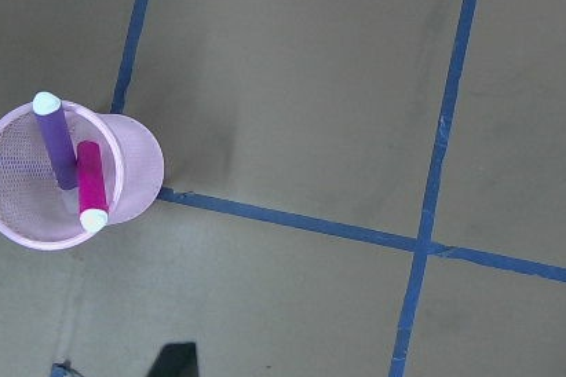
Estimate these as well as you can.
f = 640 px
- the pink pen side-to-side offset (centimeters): 17 left
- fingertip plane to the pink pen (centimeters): 25
